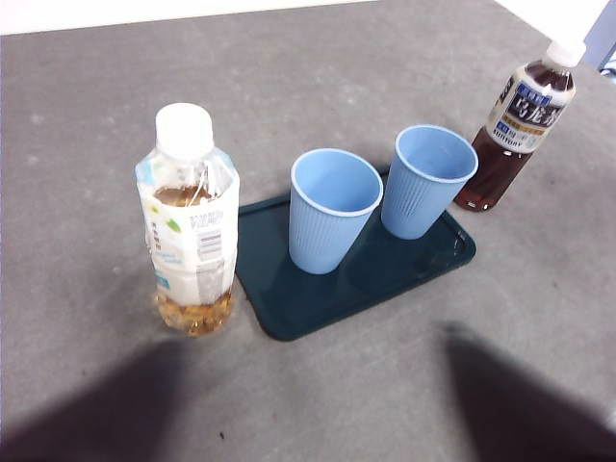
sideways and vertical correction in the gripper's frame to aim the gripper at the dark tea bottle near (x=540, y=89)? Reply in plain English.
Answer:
In gripper coordinates, pointing the fingers straight at the dark tea bottle near (x=540, y=89) calls for a shift of 8.2 inches to the right and 2.1 inches up.
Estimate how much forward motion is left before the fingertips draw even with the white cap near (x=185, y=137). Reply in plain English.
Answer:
The approach-axis offset between the TCP and the white cap near (x=185, y=137) is 5.8 inches.
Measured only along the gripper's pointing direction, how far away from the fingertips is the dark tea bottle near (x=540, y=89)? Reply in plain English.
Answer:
To be level with the dark tea bottle, the gripper must still advance 12.9 inches.
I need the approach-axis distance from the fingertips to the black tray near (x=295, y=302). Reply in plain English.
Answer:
The along-axis distance from the fingertips to the black tray works out to 10.5 inches.
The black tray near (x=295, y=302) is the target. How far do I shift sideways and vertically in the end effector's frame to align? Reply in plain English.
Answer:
To center the black tray near (x=295, y=302) on the tool axis, the gripper moves 0.8 inches to the left and 5.6 inches down.
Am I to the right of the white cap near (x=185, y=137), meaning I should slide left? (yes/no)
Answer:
Yes.
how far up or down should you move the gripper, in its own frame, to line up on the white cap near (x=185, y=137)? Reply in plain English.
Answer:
For the arm to point straight at the white cap near (x=185, y=137), its up/down shift in gripper coordinates is 1.3 inches up.
